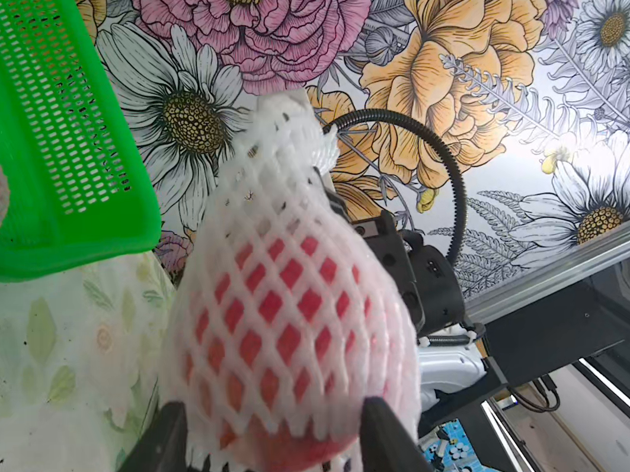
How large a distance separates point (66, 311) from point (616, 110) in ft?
2.786

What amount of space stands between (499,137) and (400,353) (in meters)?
0.676

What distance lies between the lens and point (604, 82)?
0.680 meters

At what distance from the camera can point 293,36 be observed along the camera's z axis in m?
0.580

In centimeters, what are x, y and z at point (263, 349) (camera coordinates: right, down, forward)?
(-1.2, 2.4, 9.4)

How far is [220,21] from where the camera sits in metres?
0.556

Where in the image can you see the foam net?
[277,286]

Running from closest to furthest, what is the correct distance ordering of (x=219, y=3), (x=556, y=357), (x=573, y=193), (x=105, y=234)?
(x=105, y=234) → (x=219, y=3) → (x=573, y=193) → (x=556, y=357)

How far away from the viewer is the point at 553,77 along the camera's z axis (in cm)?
66.5

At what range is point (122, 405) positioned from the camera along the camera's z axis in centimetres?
37.9

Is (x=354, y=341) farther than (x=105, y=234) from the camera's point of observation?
No

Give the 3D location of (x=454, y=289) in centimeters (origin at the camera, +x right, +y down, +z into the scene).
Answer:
(9.6, 3.4, 29.4)

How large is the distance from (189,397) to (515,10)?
2.357 ft

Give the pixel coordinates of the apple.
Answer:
(292,455)

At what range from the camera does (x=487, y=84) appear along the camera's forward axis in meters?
0.653

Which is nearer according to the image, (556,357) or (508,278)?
(508,278)

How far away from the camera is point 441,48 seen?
0.621 meters

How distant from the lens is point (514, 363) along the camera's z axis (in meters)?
0.873

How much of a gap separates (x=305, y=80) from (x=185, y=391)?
572 mm
